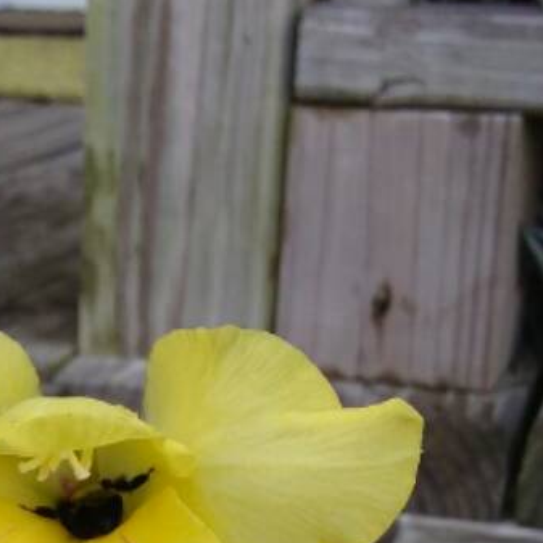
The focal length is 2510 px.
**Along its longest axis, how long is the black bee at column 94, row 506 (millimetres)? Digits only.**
23

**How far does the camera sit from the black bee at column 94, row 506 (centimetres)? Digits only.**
45.3

